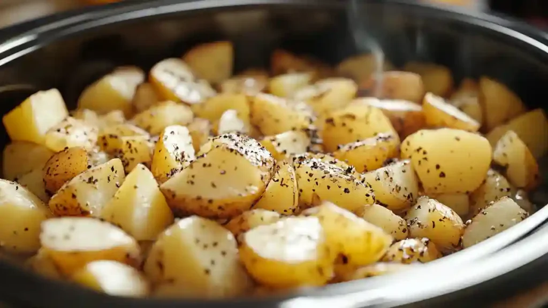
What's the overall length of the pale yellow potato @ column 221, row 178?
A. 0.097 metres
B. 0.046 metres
B
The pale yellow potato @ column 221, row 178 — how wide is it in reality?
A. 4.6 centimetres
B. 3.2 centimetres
B
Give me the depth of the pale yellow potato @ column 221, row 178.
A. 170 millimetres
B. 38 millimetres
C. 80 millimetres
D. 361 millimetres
D
